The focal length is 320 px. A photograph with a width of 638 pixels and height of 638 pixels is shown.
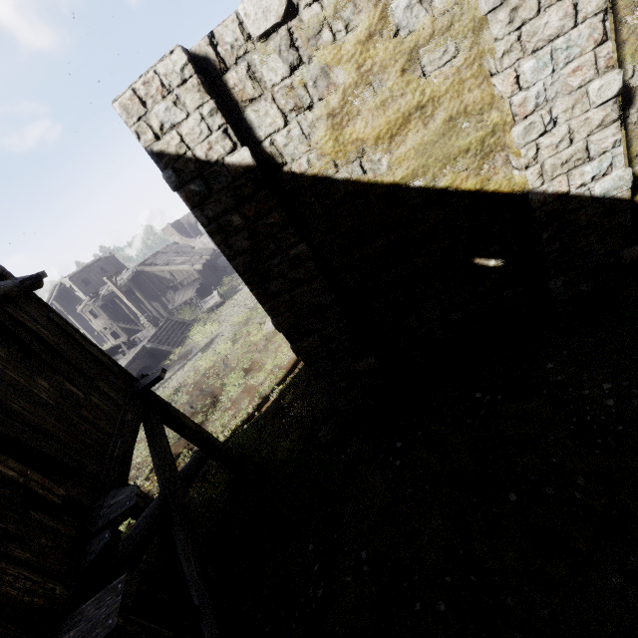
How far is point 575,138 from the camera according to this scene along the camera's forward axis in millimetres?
4469

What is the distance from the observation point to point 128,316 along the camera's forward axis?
32.8 m

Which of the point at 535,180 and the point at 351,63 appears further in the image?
the point at 535,180

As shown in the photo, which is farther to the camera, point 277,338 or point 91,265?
point 91,265

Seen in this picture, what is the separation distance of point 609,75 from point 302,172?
4182 mm

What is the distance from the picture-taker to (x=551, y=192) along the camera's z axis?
4.83 meters

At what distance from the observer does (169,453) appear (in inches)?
238

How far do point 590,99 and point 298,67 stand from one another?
3.94 m

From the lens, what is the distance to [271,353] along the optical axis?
48.5ft

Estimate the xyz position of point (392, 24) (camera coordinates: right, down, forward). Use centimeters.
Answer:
(96, -385, 416)

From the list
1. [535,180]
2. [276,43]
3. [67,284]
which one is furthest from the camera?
[67,284]

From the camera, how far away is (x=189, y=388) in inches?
619

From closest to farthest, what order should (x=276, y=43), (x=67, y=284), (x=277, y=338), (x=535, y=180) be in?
(x=276, y=43), (x=535, y=180), (x=277, y=338), (x=67, y=284)

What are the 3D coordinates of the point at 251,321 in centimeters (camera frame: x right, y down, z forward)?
(-394, 15, 1869)

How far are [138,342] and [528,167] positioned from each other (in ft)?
82.5

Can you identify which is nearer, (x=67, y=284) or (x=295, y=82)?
(x=295, y=82)

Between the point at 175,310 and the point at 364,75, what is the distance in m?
29.2

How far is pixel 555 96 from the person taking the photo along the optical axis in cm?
424

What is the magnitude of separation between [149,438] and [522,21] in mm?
8581

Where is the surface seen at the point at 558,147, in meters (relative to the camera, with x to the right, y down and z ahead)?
(3.40, -2.44, 4.53)

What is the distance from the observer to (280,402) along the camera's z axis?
10.9 meters

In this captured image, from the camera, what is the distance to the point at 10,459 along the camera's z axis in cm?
331

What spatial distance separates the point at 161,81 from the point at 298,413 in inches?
325
